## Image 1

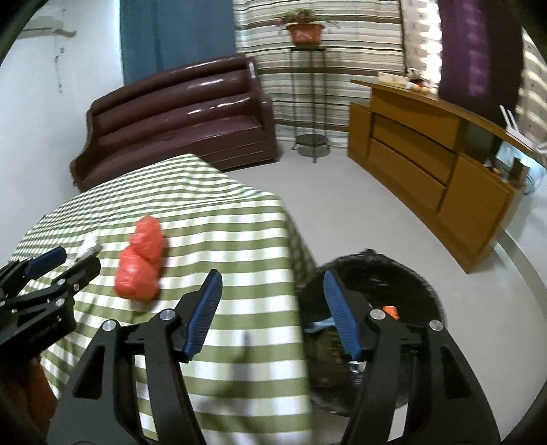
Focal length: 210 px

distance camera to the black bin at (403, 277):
26.3 cm.
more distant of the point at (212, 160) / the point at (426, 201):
The point at (212, 160).
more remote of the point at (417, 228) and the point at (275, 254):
The point at (417, 228).
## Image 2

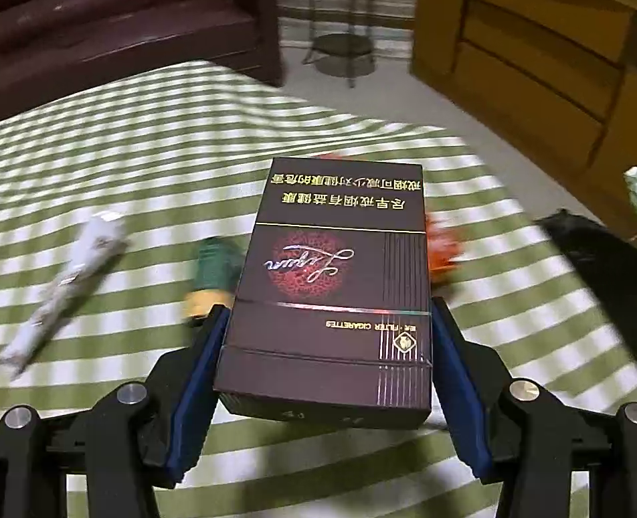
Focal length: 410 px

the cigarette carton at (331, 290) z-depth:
11.3 cm.
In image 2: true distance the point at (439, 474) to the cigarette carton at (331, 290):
10.6 cm.
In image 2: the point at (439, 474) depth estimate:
15.4 cm.
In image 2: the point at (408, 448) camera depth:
16.3 cm.
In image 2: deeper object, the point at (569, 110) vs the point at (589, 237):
The point at (569, 110).
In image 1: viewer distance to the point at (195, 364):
12.5 cm.
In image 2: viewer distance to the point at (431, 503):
14.5 cm.
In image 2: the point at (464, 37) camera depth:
133.8 cm.
